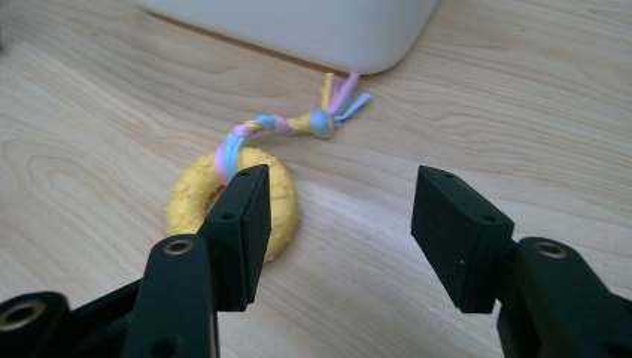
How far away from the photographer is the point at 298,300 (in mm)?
155

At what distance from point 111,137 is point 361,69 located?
0.171 metres

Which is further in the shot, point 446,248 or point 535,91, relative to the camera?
point 535,91

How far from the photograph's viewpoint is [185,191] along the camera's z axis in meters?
0.166

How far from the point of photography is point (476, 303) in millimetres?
78

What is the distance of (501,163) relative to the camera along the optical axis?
18.0 cm

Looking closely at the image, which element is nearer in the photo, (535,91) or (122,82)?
(535,91)

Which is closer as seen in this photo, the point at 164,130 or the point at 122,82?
the point at 164,130

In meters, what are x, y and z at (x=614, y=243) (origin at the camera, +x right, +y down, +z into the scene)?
(0.144, 0.031, 0.155)

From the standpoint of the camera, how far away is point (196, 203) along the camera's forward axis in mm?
165

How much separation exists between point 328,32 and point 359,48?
0.021 m

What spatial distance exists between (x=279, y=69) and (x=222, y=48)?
53 mm

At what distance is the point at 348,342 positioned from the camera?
0.145 m

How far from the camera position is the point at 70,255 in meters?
0.176

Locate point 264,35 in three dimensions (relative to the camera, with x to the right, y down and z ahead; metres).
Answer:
(-0.034, -0.096, 0.216)

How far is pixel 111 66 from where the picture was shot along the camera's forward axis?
250 mm

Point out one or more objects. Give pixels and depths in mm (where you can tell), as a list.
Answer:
- yellow ring toy [277,214]
- white bin [298,26]: 195 mm

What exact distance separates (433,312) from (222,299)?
109mm
